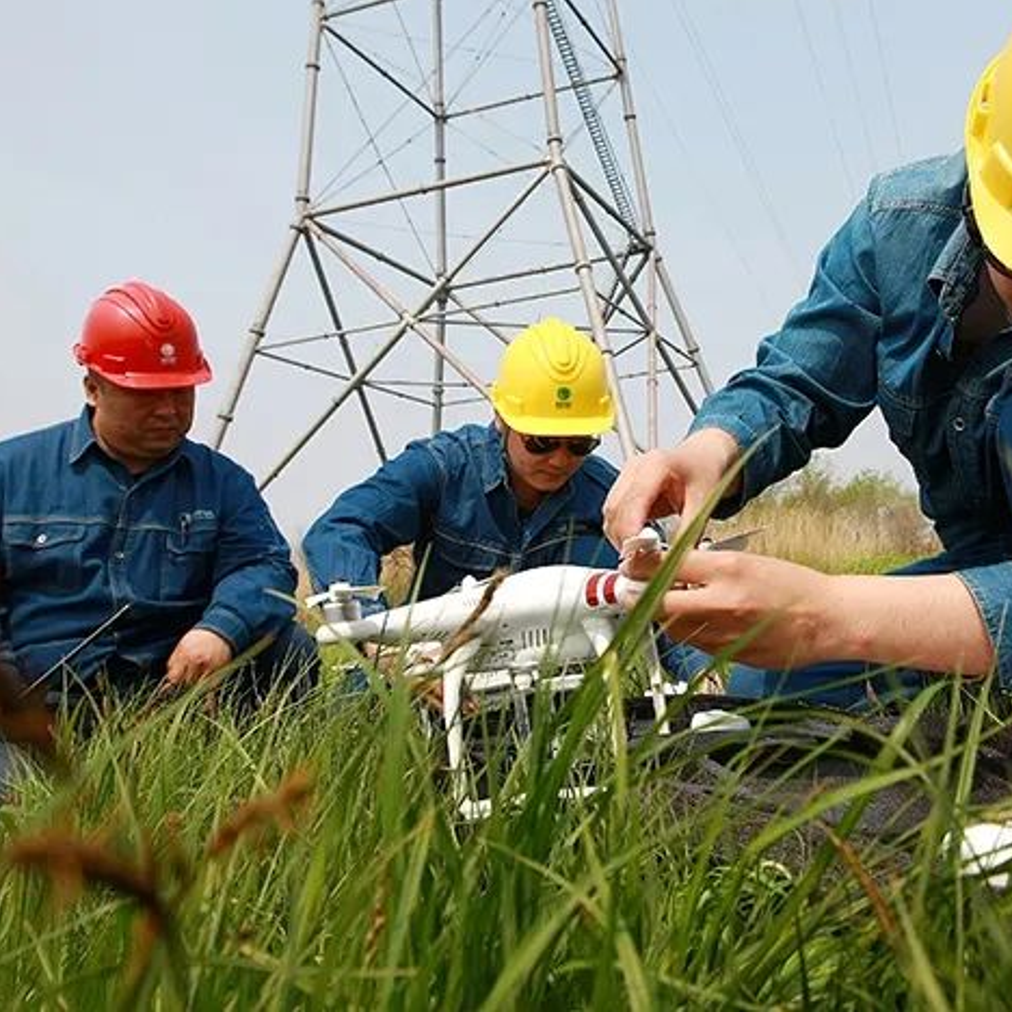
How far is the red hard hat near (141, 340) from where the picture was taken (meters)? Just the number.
2.48

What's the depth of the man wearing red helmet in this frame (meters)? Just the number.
2.48

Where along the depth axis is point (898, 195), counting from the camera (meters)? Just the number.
1.74

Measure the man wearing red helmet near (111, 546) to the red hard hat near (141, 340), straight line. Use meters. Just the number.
0.32

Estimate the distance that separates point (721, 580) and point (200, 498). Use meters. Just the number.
1.55

